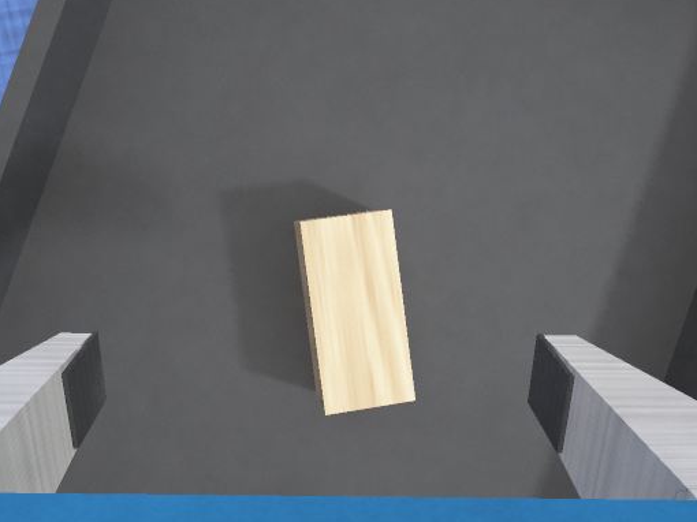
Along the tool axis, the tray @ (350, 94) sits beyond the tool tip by 10 cm.
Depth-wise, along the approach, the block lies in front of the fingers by 6 cm.
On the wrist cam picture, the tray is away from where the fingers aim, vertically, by 5 cm up.
